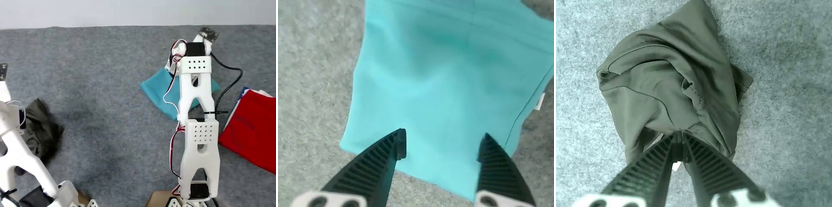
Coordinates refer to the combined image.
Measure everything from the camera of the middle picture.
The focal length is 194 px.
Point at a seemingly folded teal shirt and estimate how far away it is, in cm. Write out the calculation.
Position in the image: (442, 69)
Edge pixels: (353, 75), (534, 107)
Apparent span = sqrt((534 - 353)^2 + (107 - 75)^2) = 184 px
Physical span ≈ 16.5 cm
Depth = focal length * physical span / apparent span = 194 * 16.5 / 184 = 17.4 cm
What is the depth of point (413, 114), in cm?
17.6
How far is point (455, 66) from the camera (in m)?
0.160
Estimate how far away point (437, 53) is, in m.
0.161
